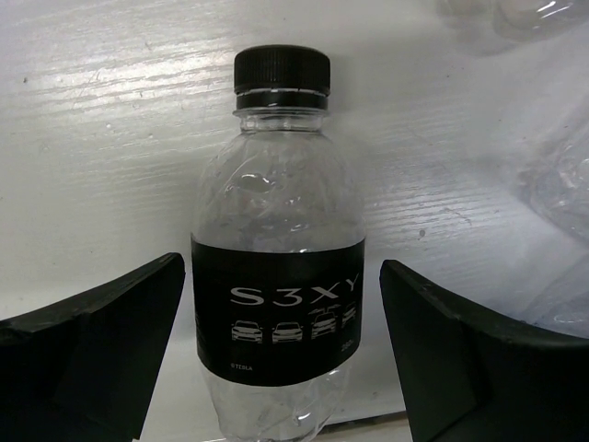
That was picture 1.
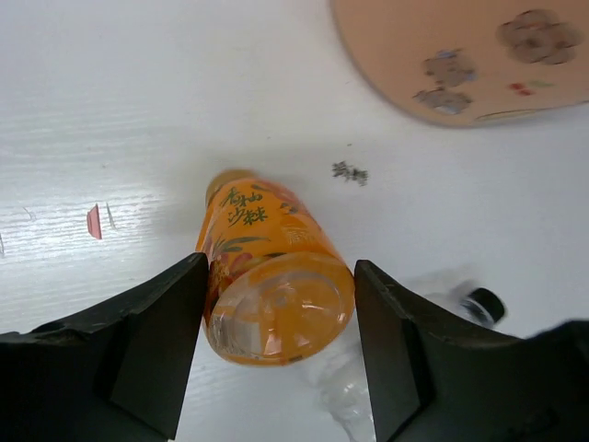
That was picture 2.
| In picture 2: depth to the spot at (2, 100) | 0.215 metres |
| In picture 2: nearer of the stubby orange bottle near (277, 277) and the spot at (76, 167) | the stubby orange bottle near (277, 277) |
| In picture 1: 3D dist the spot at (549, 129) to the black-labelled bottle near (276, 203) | 0.128 metres |
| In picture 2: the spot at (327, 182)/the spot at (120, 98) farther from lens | the spot at (327, 182) |
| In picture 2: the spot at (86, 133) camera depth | 0.228 metres |
